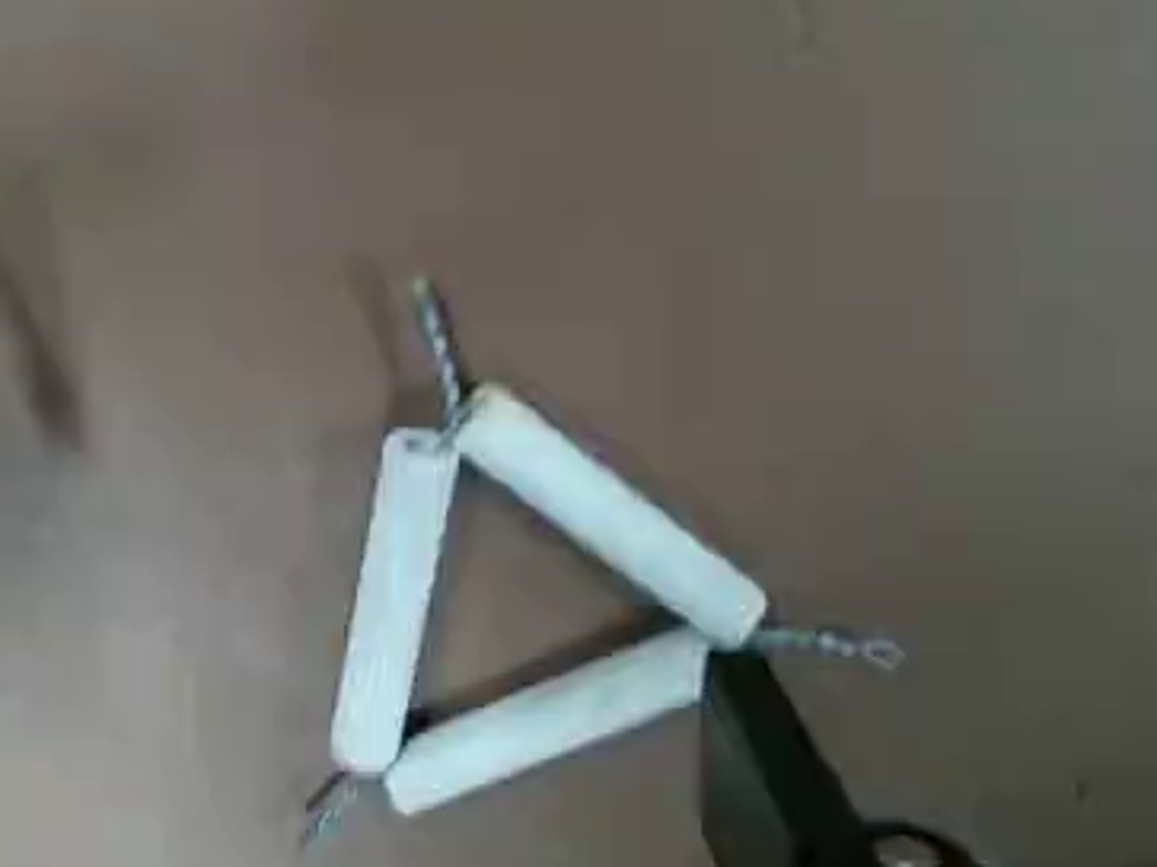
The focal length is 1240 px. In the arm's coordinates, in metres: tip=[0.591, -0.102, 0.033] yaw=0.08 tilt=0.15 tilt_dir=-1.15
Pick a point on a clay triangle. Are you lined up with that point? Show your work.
Clay triangle: at (521, 600)
Going straight down, the gripper lands at: (351, 533)
Gap right in the picture ~ 0.027 m
Gap up in the picture ~ -0.013 m
Picture right, in the arm's axes = (cos(yaw), sin(yaw)) = (cos(0.08), sin(0.08)) = (0.997, 0.080)
Picture up, in the arm's axes = (-sin(yaw), cos(yaw)) = (-0.080, 0.997)
Move = gap right * picture right + gap up * picture up = 0.027 * (0.997, 0.080) + (-0.013) * (-0.080, 0.997) = (0.028, -0.011) m
Target = tip + move = (0.591, -0.102) + (0.028, -0.011) = (0.619, -0.113) m
Distance to move = sqrt(0.028**2 + (-0.011)**2) = 0.030 m
Lined up (within 0.02 m)? 0.030 >= 0.02, so no
